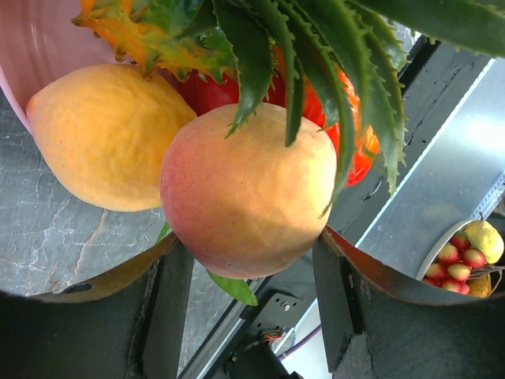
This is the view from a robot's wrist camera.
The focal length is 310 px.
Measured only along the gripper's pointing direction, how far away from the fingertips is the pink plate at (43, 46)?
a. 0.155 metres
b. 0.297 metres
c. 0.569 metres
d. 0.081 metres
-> d.
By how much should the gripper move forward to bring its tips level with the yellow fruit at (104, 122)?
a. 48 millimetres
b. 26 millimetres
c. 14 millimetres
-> b.
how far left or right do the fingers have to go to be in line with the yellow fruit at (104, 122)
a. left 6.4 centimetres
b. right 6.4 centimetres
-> a.
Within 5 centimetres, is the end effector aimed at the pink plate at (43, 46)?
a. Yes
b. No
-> b.
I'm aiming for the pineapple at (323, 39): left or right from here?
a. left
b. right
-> b.
